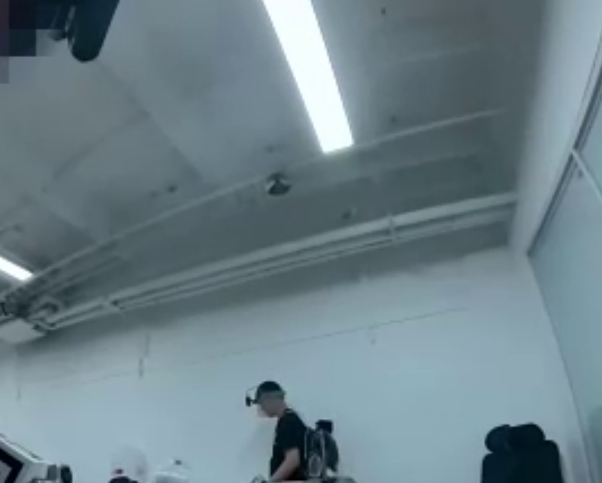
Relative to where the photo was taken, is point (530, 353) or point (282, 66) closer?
point (530, 353)

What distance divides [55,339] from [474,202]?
17.086 feet

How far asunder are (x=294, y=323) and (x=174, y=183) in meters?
1.806

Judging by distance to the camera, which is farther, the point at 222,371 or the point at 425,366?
the point at 222,371

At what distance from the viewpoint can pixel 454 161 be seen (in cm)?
306.6

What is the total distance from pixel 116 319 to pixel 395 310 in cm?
323.1

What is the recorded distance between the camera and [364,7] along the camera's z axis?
2143mm

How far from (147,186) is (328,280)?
2.006 m

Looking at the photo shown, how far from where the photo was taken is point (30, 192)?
3.070m

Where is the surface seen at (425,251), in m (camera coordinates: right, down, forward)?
(1.104, 0.068, 2.940)

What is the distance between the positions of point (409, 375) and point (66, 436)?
3.863m

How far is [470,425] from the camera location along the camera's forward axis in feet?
6.640

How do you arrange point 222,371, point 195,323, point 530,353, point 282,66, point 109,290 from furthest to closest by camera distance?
1. point 109,290
2. point 195,323
3. point 222,371
4. point 282,66
5. point 530,353

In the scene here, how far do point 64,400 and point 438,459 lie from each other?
419.5 centimetres

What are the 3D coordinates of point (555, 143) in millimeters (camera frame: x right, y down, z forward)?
(1386, -606, 1625)

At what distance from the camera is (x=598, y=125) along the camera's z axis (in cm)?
122.7

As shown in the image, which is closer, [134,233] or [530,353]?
[530,353]

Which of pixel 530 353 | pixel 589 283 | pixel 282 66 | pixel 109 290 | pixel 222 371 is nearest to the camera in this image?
pixel 589 283

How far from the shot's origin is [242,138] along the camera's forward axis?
304.7 centimetres

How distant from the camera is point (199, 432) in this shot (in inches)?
105.65

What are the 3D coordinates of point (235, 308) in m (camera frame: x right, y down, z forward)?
(-0.650, 0.640, 3.284)

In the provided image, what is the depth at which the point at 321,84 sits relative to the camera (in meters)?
1.742

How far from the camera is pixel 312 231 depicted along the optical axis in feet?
10.488
